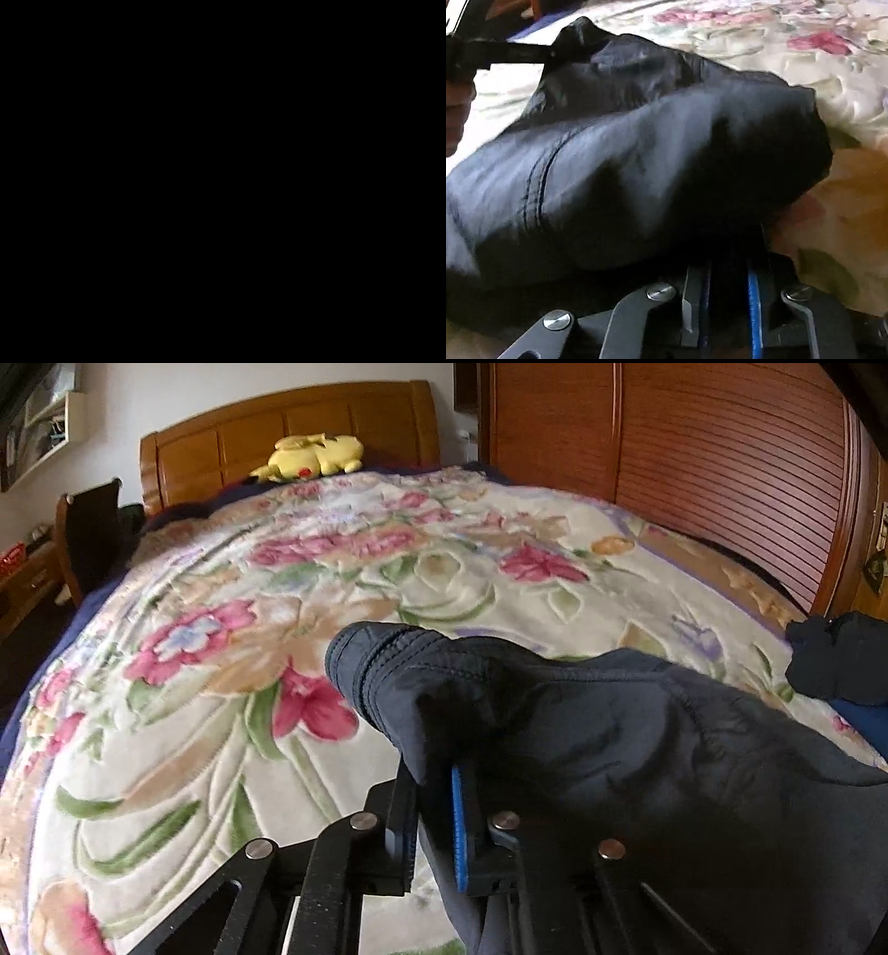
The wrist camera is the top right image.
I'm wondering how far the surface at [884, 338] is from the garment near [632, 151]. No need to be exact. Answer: 9 cm
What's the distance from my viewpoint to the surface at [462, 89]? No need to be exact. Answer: Somewhere near 23 cm.
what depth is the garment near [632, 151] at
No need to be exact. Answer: About 11 cm from the camera.
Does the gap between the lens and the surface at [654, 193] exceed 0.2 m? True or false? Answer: False
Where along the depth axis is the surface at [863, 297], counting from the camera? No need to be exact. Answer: I'd say 15 cm.
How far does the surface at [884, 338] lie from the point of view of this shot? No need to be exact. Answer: 6 cm or so.
